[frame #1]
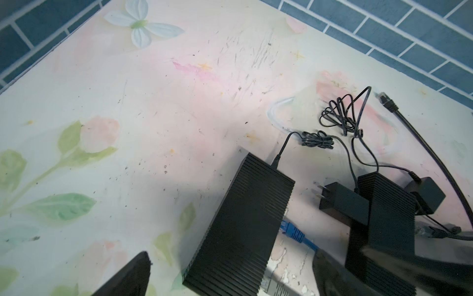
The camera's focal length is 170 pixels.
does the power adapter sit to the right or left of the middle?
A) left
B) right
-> B) right
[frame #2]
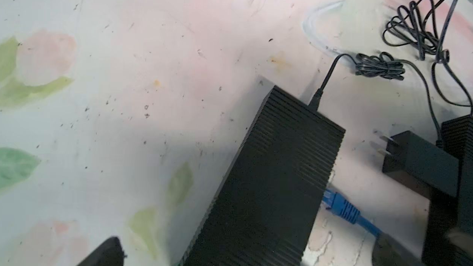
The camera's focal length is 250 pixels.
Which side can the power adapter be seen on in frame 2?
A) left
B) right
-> B) right
